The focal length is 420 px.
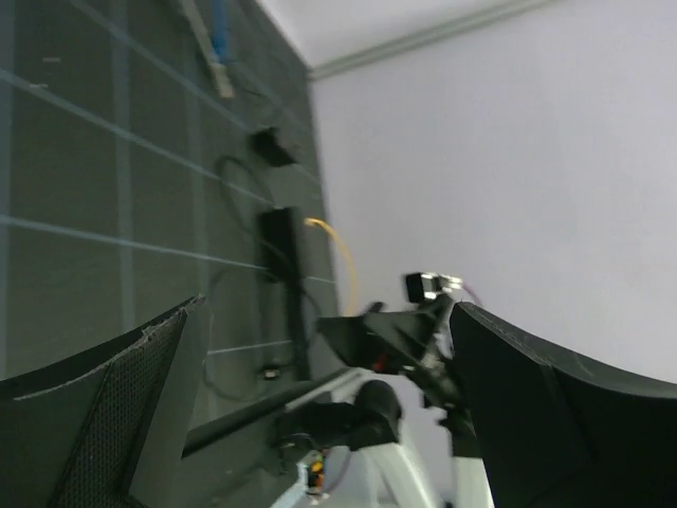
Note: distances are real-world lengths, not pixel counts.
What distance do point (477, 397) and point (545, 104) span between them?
34.37 inches

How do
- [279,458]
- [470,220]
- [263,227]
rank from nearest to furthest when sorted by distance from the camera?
[279,458] → [263,227] → [470,220]

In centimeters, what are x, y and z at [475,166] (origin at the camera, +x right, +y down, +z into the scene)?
(28.4, -18.7, 86.7)

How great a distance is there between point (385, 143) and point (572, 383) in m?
0.91

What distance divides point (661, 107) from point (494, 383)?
89.6 cm

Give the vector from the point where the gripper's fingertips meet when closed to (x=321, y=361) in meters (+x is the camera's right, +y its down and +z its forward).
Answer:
(-0.029, 0.168, 0.589)

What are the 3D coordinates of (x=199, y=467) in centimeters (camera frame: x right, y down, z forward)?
(-13.8, 20.7, 40.4)

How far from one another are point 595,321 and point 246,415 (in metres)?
0.64

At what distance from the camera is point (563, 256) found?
2.581 ft

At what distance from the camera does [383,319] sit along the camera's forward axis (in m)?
0.45

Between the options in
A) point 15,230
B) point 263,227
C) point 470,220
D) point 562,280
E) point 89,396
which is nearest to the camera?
point 89,396

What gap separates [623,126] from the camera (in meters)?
0.77

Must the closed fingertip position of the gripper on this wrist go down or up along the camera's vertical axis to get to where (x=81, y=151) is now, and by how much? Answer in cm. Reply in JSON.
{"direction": "up", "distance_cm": 10.6}

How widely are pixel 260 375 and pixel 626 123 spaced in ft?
2.59

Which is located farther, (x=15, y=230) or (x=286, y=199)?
(x=286, y=199)

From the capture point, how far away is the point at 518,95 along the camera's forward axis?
851mm

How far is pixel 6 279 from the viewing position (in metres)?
0.27

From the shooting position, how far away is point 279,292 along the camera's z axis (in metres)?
0.64

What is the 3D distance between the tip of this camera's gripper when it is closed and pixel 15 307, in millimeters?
247

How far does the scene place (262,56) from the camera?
2.448ft

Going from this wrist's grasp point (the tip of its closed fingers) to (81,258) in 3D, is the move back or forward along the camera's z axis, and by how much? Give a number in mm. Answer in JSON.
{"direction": "forward", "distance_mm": 177}

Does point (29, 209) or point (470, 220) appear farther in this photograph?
point (470, 220)

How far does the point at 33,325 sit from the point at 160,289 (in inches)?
4.98

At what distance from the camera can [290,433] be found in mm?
559

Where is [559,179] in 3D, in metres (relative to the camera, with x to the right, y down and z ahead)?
(0.428, -0.150, 0.804)

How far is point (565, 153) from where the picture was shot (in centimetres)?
80.5

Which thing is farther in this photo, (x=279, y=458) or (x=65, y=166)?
(x=279, y=458)
